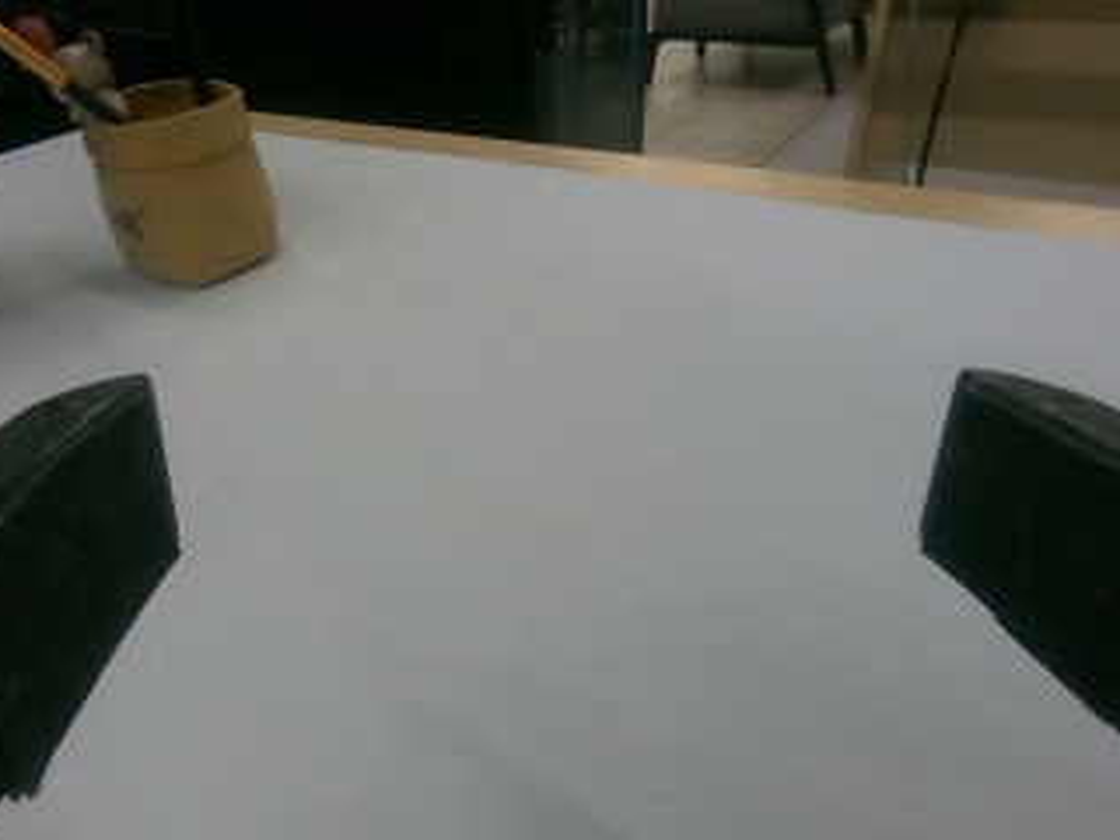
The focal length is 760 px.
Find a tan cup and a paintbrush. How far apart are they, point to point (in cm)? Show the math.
Tan cup: at (176, 162), depth ≈ 32.5 cm
Paintbrush: at (43, 64), depth ≈ 29.9 cm
Gap in the image plane ≈ 5.2 cm
Depth gap = 32.5 - 29.9 = 2.6 cm
Distance = √(gap in the image plane² + depth gap²) = √(5.2² + 2.6²) = 5.8 cm
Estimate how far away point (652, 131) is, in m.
2.869
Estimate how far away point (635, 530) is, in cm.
20.9
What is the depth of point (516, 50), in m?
1.517
